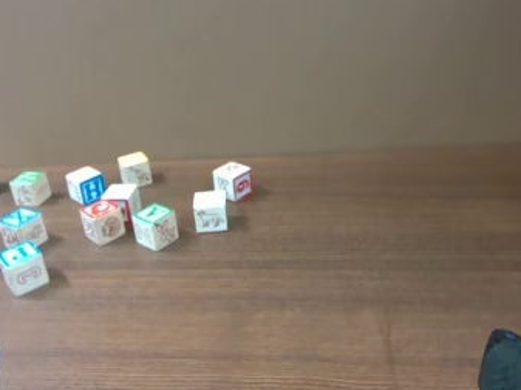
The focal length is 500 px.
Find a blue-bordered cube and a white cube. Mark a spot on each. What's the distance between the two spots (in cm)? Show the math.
Blue-bordered cube: at (22, 225), depth ≈ 46.5 cm
White cube: at (22, 262), depth ≈ 41.0 cm
Offset across the image ≈ 3.4 cm
Depth offset = 46.5 − 41.0 = 5.5 cm
Total distance = √(offset across the image² + depth offset²) = √(3.4² + 5.5²) = 6.5 cm
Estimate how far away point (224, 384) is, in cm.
31.7
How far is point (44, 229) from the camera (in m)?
0.483
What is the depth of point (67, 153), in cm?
65.7
